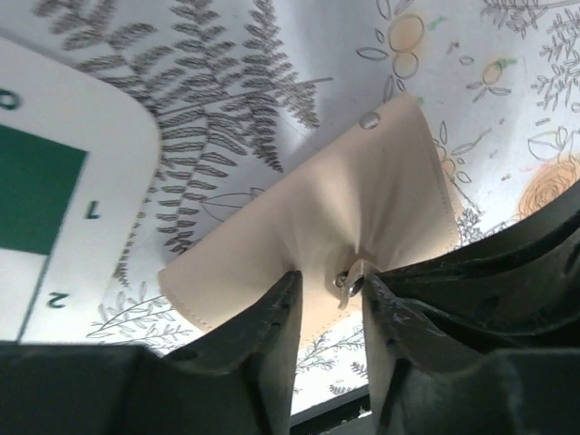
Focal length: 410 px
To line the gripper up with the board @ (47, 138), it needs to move 7.3 cm left.
